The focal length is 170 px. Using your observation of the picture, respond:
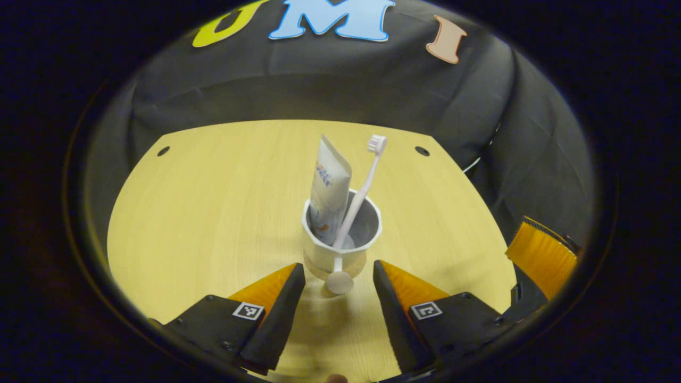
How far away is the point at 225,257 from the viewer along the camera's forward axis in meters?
0.211

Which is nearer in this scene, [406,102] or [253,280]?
[253,280]

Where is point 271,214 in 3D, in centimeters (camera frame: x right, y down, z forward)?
(-12.3, 3.5, 28.3)

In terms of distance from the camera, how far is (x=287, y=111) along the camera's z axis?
506mm

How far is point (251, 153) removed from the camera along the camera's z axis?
1.242 feet

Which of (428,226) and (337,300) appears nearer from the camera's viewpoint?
(337,300)

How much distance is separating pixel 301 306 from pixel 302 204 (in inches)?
7.91

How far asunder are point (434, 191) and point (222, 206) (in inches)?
19.57

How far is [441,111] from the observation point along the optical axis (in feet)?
1.648

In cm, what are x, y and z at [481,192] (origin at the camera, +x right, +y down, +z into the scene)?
(65.6, -2.2, 59.3)

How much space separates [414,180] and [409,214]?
0.129 m

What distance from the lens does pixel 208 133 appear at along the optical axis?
1.379 feet

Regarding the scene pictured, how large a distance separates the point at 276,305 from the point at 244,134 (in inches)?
20.92

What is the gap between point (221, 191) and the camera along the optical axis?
28.9 centimetres

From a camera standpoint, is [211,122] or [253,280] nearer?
[253,280]

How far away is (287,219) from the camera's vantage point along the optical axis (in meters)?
0.283

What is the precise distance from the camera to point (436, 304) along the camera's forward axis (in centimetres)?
6.5

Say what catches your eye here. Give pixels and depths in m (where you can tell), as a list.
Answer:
- coaster (312, 265)
- tabletop (213, 213): 0.256 m
